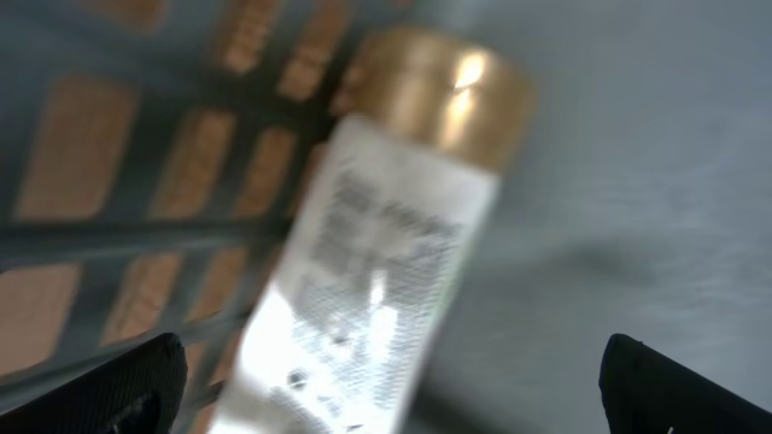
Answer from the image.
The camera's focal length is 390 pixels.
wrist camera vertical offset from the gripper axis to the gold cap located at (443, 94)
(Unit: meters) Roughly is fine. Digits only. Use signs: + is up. 0.06
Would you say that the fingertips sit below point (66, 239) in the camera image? yes
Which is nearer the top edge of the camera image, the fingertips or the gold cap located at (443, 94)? the gold cap located at (443, 94)
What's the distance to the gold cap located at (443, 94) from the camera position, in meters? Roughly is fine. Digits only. 0.11
